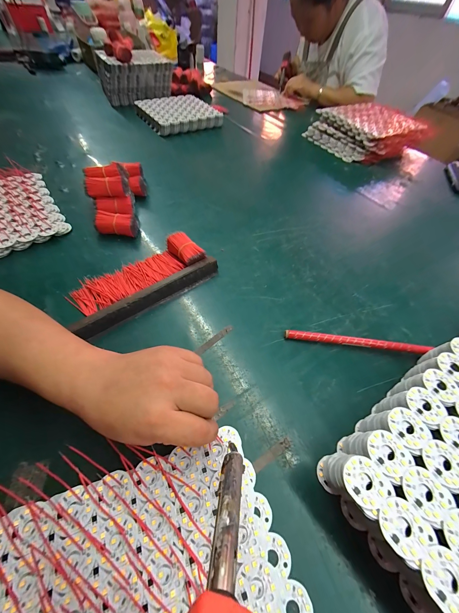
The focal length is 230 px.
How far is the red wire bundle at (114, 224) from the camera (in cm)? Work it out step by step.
Endpoints: (94, 221), (138, 227)
Actual size ≈ 8.0 cm
Apparent size = √((138 − 94)² + (227 − 221)²) = 44 px
Depth = focal length × actual size / apparent size = 230 × 8.0 / 44 = 41.8 cm
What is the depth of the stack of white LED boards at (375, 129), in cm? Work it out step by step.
Endpoints: (302, 133), (431, 133)
Actual size ≈ 38.6 cm
Apparent size = 431 − 302 = 129 px
Depth = focal length × actual size / apparent size = 230 × 38.6 / 129 = 68.8 cm
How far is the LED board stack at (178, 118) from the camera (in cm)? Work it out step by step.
Endpoints: (142, 119), (218, 110)
Actual size ≈ 25.1 cm
Apparent size = √((218 − 142)² + (119 − 110)²) = 77 px
Depth = focal length × actual size / apparent size = 230 × 25.1 / 77 = 75.0 cm
